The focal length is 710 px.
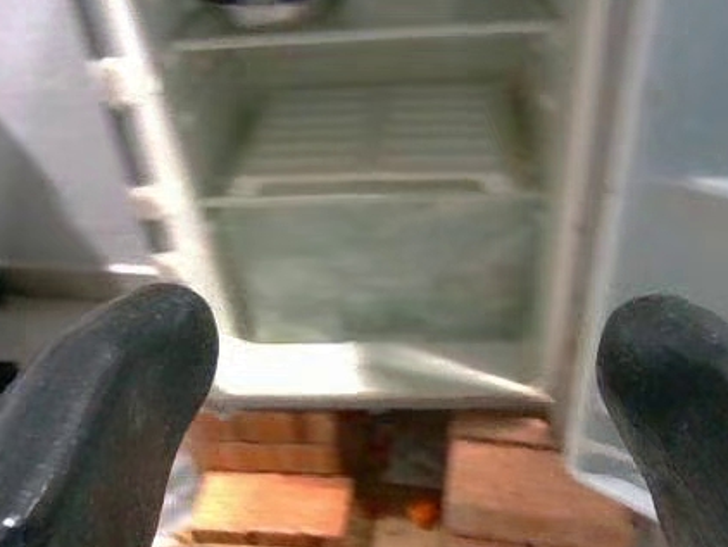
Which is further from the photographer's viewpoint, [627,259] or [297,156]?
[297,156]

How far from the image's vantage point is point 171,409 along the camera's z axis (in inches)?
3.48

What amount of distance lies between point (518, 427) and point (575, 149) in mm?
382

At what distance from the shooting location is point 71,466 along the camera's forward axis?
0.061 m

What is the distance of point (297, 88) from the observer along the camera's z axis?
0.965 m

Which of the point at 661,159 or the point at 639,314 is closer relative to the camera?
the point at 639,314

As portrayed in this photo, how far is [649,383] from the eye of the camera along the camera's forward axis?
90mm

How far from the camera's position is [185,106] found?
76.1cm

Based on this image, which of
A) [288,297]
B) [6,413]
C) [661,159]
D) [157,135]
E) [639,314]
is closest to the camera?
[6,413]

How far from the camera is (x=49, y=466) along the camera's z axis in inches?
2.35

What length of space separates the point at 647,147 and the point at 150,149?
1.481ft

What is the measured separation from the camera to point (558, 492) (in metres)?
0.789

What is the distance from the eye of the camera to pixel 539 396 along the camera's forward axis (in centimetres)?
83.4

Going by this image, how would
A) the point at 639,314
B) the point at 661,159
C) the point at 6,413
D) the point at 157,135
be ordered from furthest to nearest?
1. the point at 157,135
2. the point at 661,159
3. the point at 639,314
4. the point at 6,413

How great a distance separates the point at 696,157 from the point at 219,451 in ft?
2.359

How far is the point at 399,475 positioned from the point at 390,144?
481 millimetres

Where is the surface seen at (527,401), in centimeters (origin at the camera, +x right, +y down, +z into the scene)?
(19.5, 15.3, 83.9)

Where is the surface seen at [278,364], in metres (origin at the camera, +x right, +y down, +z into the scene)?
(-0.110, 0.117, 0.898)

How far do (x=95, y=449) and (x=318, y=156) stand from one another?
79.2cm

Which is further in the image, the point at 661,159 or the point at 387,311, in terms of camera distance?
the point at 387,311

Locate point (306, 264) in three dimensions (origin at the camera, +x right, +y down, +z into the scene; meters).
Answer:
(-0.071, -0.010, 0.858)

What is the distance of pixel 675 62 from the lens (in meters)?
0.445

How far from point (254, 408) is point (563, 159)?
0.483 m
